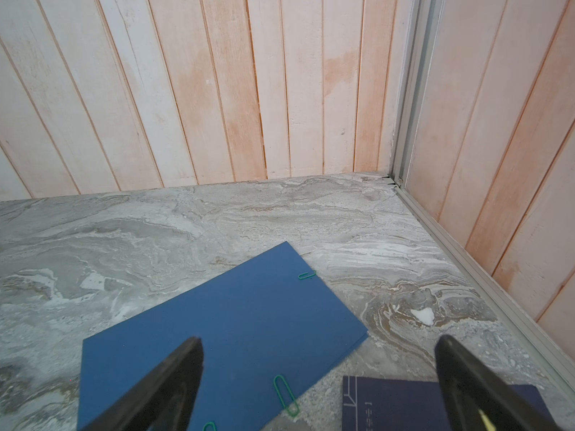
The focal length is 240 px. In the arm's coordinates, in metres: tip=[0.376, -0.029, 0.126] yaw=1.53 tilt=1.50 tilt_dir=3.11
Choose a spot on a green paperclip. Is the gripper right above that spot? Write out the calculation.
Green paperclip: at (292, 414)
Spot straight below the gripper: below the picture
Error right in the picture ≈ -0.025 m
Error up in the picture ≈ 0.026 m
Picture right, in the arm's axes = (cos(yaw), sin(yaw)) = (cos(1.53), sin(1.53)) = (0.041, 0.999)
Picture up, in the arm's axes = (-sin(yaw), cos(yaw)) = (-0.999, 0.041)
Move = error right × picture right + error up × picture up = -0.025 × (0.041, 0.999) + 0.026 × (-0.999, 0.041) = (-0.027, -0.024) m
Target = tip + move = (0.376, -0.029) + (-0.027, -0.024) = (0.349, -0.053) m
Distance to move = √((-0.027)² + (-0.024)²) = 0.036 m
Lined up (within 0.02 m)? 0.036 ≥ 0.02, so no
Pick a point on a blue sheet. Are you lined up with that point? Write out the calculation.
Blue sheet: at (271, 322)
Spot straight below the gripper: below the picture
Error right in the picture ≈ -0.054 m
Error up in the picture ≈ 0.095 m
Picture right, in the arm's axes = (cos(yaw), sin(yaw)) = (cos(1.53), sin(1.53)) = (0.041, 0.999)
Picture up, in the arm's axes = (-sin(yaw), cos(yaw)) = (-0.999, 0.041)
Move = error right × picture right + error up × picture up = -0.054 × (0.041, 0.999) + 0.095 × (-0.999, 0.041) = (-0.097, -0.050) m
Target = tip + move = (0.376, -0.029) + (-0.097, -0.050) = (0.279, -0.079) m
Distance to move = √((-0.097)² + (-0.050)²) = 0.109 m
Lined up (within 0.02 m)? 0.109 ≥ 0.02, so no
